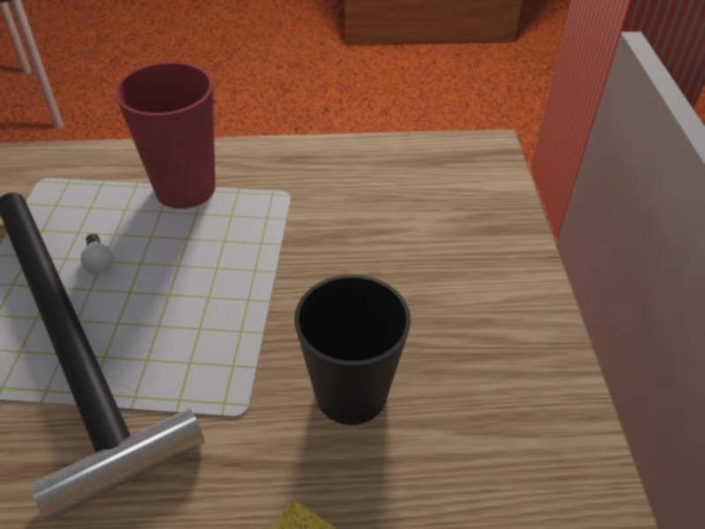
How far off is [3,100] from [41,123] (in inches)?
8.30

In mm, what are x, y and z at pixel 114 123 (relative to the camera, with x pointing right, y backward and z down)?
(-770, -2289, -454)

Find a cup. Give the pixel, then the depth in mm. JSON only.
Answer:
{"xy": [174, 134], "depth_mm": 602}

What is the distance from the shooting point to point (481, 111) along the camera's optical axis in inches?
92.86

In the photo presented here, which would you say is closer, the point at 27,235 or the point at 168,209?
the point at 27,235

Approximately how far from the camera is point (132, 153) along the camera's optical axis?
735 millimetres

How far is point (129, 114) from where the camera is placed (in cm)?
59.3

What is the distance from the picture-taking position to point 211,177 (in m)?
0.670

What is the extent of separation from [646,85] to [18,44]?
91.32 inches

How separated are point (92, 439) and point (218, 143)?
0.364 meters

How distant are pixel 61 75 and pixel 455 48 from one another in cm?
141.7

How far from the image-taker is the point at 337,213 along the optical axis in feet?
2.216

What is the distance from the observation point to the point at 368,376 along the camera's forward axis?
18.09 inches

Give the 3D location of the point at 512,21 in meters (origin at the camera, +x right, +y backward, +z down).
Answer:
(0.588, -2.605, -0.892)

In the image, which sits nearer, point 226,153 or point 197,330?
point 197,330

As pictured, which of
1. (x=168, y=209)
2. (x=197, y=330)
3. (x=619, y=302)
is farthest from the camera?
(x=619, y=302)

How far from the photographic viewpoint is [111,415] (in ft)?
1.616

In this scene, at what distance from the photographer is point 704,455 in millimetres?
579
